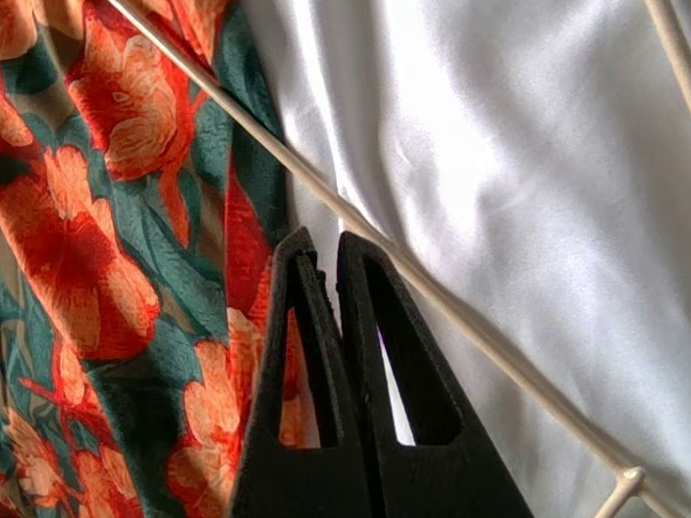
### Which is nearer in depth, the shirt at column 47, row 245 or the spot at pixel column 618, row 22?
The spot at pixel column 618, row 22.

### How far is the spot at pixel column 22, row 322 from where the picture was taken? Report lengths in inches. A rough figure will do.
12in.

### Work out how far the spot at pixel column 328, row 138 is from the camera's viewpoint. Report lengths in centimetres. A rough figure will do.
19cm.

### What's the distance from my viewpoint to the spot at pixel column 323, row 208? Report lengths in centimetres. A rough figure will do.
20cm.

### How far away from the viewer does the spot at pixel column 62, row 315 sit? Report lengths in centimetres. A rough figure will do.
26cm.

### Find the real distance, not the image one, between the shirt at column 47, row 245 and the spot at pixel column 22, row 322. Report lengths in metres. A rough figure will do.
0.07m.

